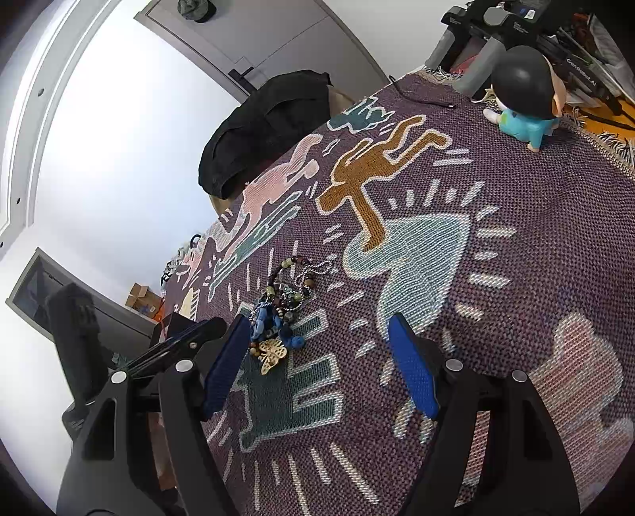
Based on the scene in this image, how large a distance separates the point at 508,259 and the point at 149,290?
2.891 m

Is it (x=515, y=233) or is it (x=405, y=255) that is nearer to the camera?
(x=515, y=233)

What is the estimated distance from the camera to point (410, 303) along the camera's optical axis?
0.521 feet

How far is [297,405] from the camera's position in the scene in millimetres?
170

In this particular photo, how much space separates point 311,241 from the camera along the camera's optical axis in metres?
0.276

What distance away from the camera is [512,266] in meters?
0.117

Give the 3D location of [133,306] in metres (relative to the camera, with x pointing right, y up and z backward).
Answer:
(-2.062, -0.580, -2.109)

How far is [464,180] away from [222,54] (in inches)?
66.12

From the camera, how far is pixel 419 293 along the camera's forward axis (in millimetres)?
158

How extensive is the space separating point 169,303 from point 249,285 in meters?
0.379

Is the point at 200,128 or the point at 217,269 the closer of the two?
the point at 217,269

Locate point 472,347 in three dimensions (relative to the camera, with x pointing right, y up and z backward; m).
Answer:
(0.089, -0.054, -0.113)

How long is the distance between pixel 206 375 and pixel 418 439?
4.76 inches

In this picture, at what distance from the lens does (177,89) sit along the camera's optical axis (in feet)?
3.784

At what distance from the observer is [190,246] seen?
186.1cm

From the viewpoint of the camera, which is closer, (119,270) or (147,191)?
(147,191)

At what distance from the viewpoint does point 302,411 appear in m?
0.163

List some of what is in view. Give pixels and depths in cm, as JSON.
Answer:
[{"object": "gold butterfly charm", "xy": [273, 353], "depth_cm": 20.4}]
